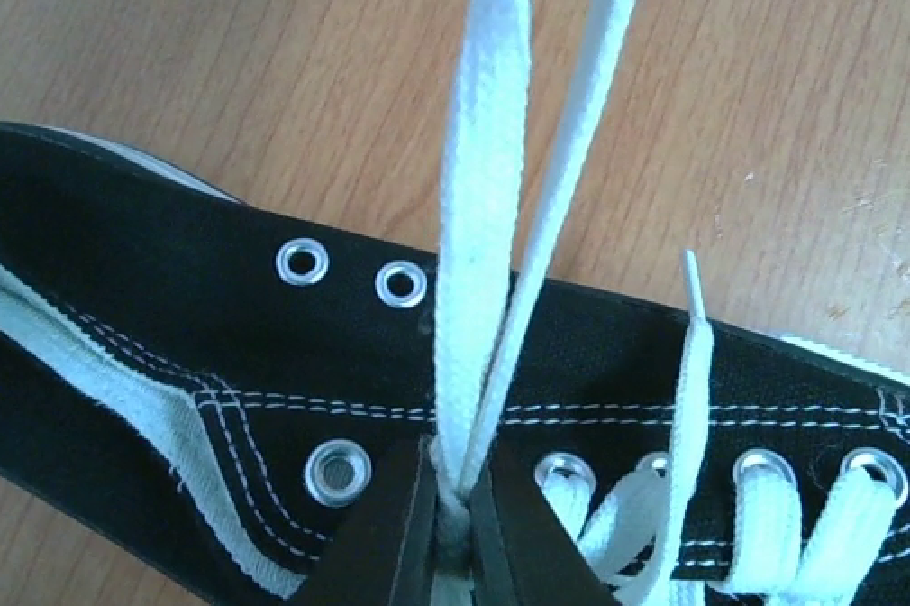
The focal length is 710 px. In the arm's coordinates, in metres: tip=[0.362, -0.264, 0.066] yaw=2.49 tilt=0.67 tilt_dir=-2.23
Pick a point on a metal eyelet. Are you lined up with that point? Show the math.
Metal eyelet: at (337, 469)
Going straight down, the gripper lands at: (454, 485)
Error right in the image ~ -0.017 m
Error up in the image ~ 0.001 m
Image right, in the arm's axes = (cos(yaw), sin(yaw)) = (cos(2.49), sin(2.49)) = (-0.795, 0.606)
Image up, in the arm's axes = (-sin(yaw), cos(yaw)) = (-0.606, -0.795)
Move = error right * image right + error up * image up = -0.017 * (-0.795, 0.606) + 0.001 * (-0.606, -0.795) = (0.013, -0.011) m
Target = tip + move = (0.362, -0.264) + (0.013, -0.011) = (0.375, -0.275) m
Distance to move = sqrt(0.013**2 + (-0.011)**2) = 0.017 m
Lined up (within 0.02 m)? 0.017 < 0.02, so yes
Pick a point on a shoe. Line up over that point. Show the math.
Shoe: at (193, 367)
Going straight down, the gripper lands at: (454, 485)
Error right in the image ~ -0.041 m
Error up in the image ~ 0.016 m
Image right, in the arm's axes = (cos(yaw), sin(yaw)) = (cos(2.49), sin(2.49)) = (-0.795, 0.606)
Image up, in the arm's axes = (-sin(yaw), cos(yaw)) = (-0.606, -0.795)
Move = error right * image right + error up * image up = -0.041 * (-0.795, 0.606) + 0.016 * (-0.606, -0.795) = (0.023, -0.038) m
Target = tip + move = (0.362, -0.264) + (0.023, -0.038) = (0.385, -0.302) m
Distance to move = sqrt(0.023**2 + (-0.038)**2) = 0.044 m
Lined up before the move (within 0.02 m)? 0.044 >= 0.02, so no
